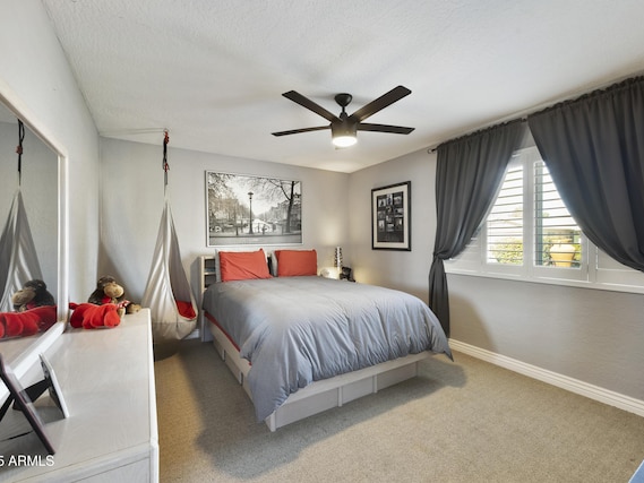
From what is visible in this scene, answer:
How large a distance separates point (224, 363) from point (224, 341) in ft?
1.06

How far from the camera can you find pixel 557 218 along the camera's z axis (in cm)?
243

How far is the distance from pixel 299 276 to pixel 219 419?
2149 millimetres

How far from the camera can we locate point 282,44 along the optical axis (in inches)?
69.8

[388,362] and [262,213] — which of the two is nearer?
[388,362]

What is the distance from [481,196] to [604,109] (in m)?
1.07

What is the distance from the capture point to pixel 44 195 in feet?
4.46

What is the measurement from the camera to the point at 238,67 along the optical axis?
6.59 feet

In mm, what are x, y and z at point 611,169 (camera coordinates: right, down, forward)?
(2062, -515, 2052)

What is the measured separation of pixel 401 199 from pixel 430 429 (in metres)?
2.76

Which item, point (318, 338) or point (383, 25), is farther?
point (318, 338)

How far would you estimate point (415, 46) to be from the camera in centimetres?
176

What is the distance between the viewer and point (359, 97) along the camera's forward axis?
2.40m

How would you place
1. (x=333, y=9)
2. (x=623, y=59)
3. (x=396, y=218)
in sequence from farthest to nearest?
(x=396, y=218)
(x=623, y=59)
(x=333, y=9)

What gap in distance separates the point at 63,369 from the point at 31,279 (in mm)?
371

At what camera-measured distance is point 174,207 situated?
3752 mm

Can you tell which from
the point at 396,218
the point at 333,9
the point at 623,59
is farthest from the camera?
the point at 396,218

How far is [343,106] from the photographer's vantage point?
2440 mm

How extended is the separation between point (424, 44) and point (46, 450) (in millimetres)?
2294

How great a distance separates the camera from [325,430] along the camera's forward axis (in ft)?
6.36

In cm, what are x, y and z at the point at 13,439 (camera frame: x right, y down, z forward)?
(-76, 49, 78)

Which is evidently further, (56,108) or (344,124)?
(344,124)

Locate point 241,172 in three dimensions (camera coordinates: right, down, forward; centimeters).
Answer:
(-108, -93, 412)
